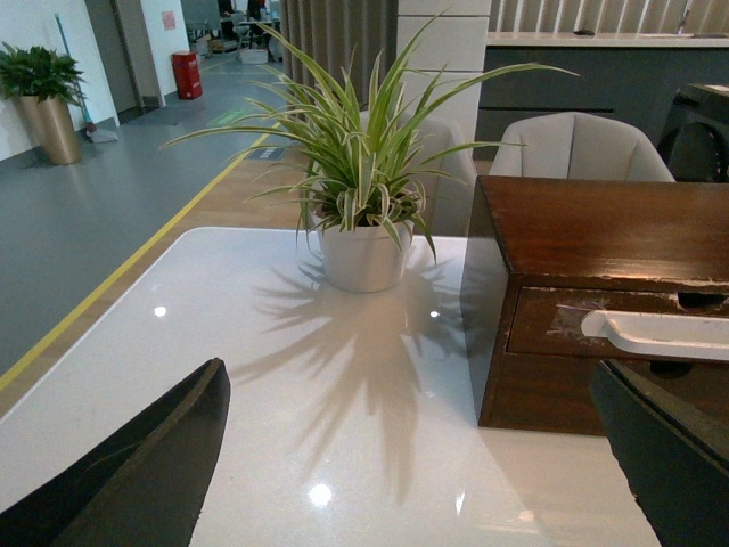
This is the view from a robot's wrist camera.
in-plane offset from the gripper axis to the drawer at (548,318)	right by 158 mm / down by 165 mm
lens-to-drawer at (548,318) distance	409 mm
